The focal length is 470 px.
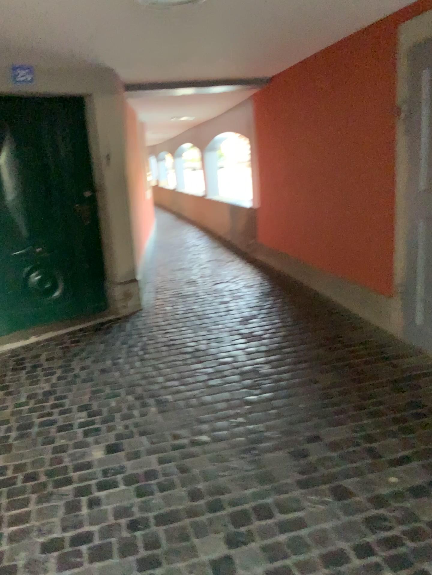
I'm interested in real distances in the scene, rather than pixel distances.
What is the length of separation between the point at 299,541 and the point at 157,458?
775 millimetres

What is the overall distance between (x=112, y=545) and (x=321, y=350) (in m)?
1.93

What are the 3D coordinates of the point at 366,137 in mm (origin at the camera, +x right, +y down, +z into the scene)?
(1098, -1045, 3428)

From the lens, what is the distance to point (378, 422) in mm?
2348

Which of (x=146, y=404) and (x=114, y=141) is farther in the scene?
(x=114, y=141)

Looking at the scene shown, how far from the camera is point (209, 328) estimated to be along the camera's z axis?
375cm

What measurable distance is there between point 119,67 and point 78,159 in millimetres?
828

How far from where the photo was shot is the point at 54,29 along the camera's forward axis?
8.61ft

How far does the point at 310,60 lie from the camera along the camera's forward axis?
13.5 feet

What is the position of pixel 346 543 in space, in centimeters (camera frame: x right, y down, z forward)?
(46, 91, 165)

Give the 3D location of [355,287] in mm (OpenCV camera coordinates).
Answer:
(1147, 52, 3867)

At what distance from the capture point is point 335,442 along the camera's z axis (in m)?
2.21

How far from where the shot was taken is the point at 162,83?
4641mm

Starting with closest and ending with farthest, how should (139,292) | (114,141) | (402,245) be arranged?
(402,245)
(114,141)
(139,292)

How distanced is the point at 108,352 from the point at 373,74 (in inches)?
107

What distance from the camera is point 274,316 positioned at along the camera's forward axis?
3.92 meters

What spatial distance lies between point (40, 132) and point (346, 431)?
3207 mm

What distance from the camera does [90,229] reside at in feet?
13.8

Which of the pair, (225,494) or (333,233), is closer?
(225,494)

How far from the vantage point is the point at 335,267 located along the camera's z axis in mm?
4176

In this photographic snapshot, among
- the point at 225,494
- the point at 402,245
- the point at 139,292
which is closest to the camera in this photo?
the point at 225,494

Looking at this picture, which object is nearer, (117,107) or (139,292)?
(117,107)

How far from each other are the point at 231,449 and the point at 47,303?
2474 mm
